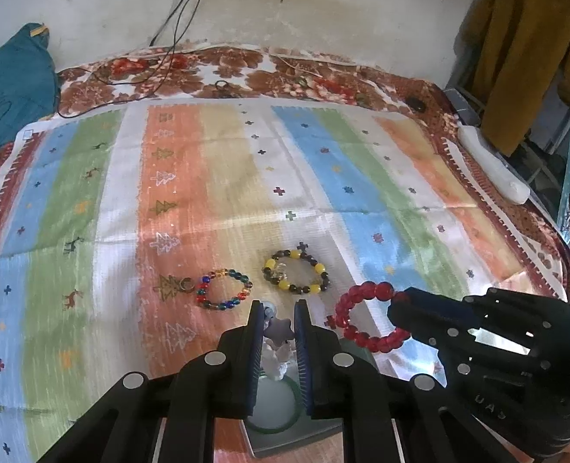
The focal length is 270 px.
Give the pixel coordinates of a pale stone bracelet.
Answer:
[278,331]

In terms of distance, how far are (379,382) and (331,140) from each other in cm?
60.4

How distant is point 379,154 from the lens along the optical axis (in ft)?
2.041

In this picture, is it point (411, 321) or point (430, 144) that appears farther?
point (430, 144)

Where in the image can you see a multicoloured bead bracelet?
(224,289)

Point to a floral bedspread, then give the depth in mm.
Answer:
[230,68], 716 mm

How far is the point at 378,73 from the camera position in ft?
3.059

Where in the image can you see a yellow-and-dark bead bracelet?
(294, 272)

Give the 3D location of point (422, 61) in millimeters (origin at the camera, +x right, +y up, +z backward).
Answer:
(644, 804, -931)

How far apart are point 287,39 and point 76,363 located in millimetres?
1075

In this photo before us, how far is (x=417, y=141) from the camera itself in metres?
0.745

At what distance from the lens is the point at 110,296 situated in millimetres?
268

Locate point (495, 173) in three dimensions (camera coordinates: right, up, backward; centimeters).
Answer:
(78.5, 22.8, -74.2)

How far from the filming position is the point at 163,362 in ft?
0.775

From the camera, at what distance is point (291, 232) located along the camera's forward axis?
392 mm

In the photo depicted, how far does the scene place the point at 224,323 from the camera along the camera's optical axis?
290 millimetres

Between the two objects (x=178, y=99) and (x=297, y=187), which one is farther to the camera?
(x=178, y=99)

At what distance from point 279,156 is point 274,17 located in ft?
2.132

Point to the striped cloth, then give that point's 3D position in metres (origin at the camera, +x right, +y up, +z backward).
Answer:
[230, 176], at (-0.093, 0.095, -0.442)

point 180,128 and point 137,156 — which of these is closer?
point 137,156

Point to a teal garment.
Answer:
(1, 94)

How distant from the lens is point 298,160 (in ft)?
1.677

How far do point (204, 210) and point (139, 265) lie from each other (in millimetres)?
128
